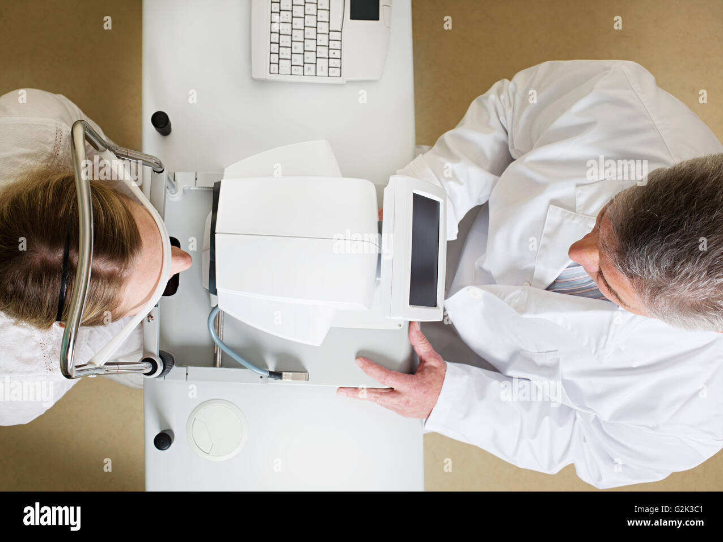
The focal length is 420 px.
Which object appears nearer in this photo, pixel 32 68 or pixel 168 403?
pixel 168 403

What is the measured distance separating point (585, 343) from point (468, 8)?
4.54 ft

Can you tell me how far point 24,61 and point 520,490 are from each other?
2367 mm

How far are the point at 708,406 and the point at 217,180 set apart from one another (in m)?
1.04

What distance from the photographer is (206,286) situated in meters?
0.84

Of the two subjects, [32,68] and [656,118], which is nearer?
[656,118]

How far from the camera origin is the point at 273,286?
0.61 metres

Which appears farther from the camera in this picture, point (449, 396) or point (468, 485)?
point (468, 485)

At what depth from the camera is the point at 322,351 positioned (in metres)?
0.85

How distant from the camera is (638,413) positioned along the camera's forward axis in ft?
2.79

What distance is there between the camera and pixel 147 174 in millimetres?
804

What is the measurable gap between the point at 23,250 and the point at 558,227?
0.94m

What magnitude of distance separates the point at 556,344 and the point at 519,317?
93 mm

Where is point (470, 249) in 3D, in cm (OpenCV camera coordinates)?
(28, -6, 109)

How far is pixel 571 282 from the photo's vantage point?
0.94 metres

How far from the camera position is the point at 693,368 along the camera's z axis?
31.7 inches

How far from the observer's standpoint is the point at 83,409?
1.47 m

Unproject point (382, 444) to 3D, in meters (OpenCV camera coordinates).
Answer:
(0.04, 0.37, 0.90)

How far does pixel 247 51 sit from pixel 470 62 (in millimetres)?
1016

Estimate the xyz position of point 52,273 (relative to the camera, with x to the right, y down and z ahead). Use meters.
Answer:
(-0.45, 0.00, 0.61)

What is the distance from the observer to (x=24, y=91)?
0.89 metres
